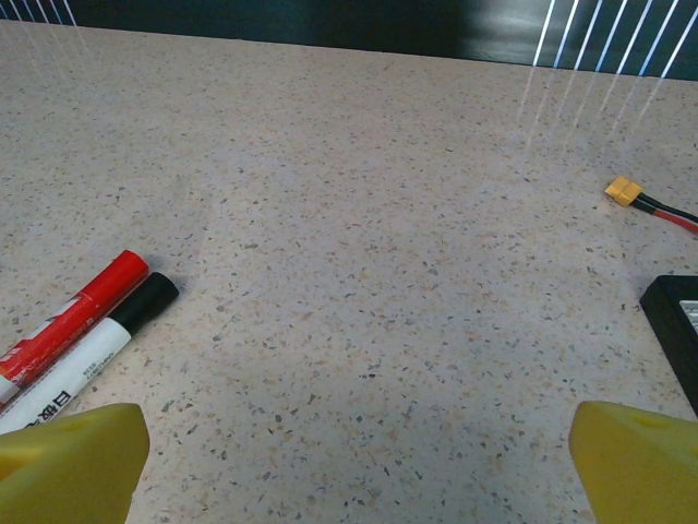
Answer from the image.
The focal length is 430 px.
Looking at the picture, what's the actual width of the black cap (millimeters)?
approximately 16 mm
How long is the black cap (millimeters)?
approximately 29 mm
